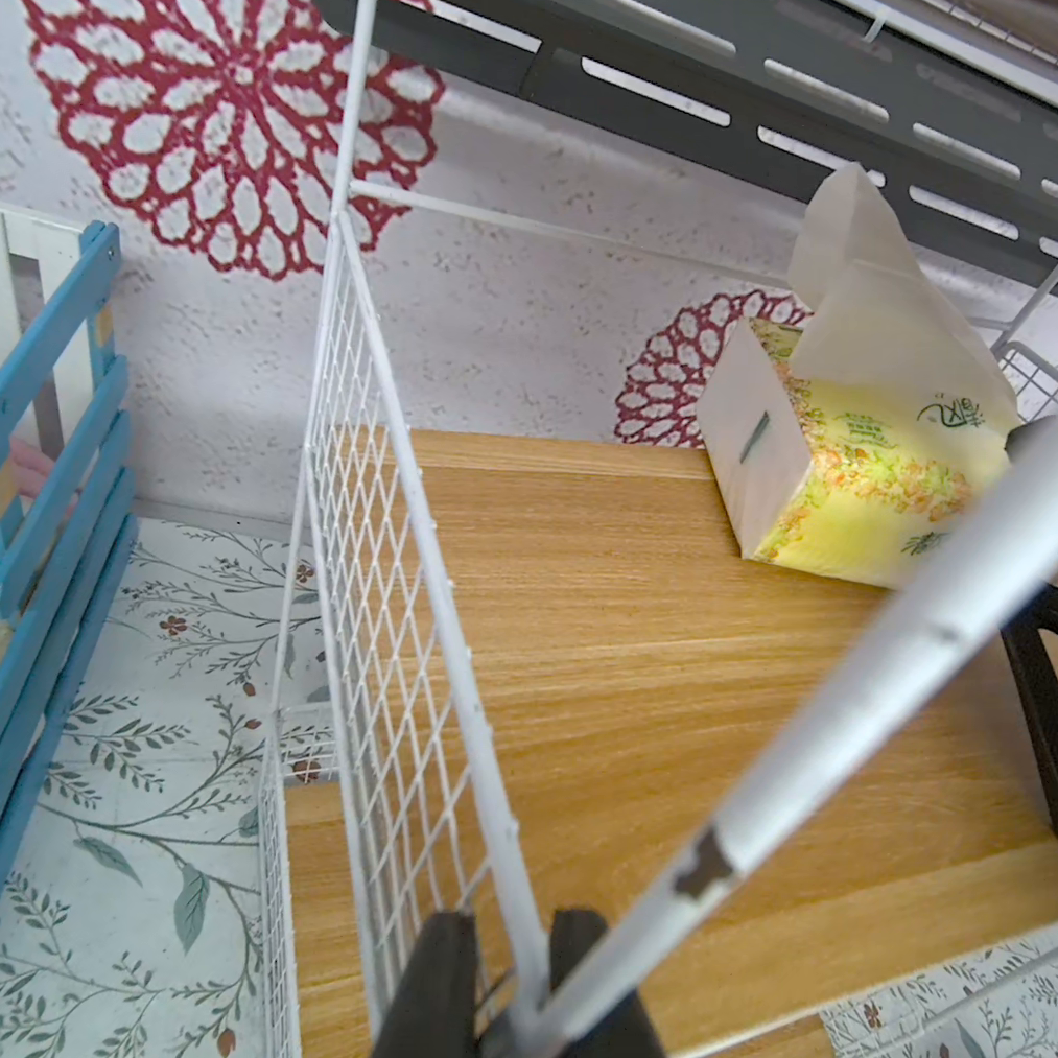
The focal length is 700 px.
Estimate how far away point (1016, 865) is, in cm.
19.0
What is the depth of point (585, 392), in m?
0.52
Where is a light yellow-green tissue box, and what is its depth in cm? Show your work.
Pixel: (848, 471)
Edges: (801, 569), (870, 387)
Apparent span = √((870 − 801)² + (569 − 387)²) = 195 px
Real span ≈ 6.4 cm
Distance = focal length × real span / apparent span = 700 × 6.4 / 195 = 23.0 cm
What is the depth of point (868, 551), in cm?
23.3
